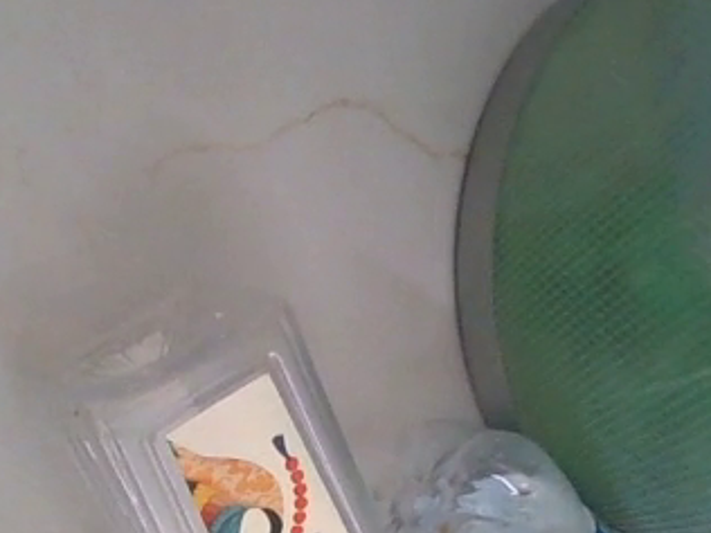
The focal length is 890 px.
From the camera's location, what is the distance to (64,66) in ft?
0.712

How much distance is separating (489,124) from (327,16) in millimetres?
65

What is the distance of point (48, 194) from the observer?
21.4 centimetres

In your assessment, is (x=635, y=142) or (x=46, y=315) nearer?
(x=46, y=315)

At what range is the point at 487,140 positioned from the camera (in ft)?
0.952

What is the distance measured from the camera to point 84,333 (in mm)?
219

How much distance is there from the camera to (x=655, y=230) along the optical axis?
0.762 ft

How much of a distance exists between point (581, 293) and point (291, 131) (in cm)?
9.3

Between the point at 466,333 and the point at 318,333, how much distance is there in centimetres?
5.5

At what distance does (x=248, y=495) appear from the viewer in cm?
17.6

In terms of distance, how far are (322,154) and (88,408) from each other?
0.114m

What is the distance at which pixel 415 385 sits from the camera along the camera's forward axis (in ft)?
0.923

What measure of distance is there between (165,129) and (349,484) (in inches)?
4.11

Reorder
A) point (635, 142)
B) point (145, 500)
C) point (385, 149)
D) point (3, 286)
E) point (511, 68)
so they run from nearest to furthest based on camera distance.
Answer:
point (145, 500), point (3, 286), point (635, 142), point (385, 149), point (511, 68)

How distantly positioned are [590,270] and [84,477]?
5.75 inches

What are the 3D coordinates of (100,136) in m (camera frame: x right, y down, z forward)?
(-0.065, -0.033, 0.222)

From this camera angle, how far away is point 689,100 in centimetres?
23.3

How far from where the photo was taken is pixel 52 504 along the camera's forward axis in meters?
0.214

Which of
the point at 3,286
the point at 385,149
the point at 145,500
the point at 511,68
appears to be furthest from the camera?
the point at 511,68

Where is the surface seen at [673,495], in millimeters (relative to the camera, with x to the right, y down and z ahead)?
(88, 64, 248)

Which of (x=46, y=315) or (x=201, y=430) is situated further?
(x=46, y=315)

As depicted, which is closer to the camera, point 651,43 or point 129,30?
point 129,30

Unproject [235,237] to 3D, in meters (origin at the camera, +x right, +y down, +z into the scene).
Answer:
(-0.034, -0.008, 0.244)
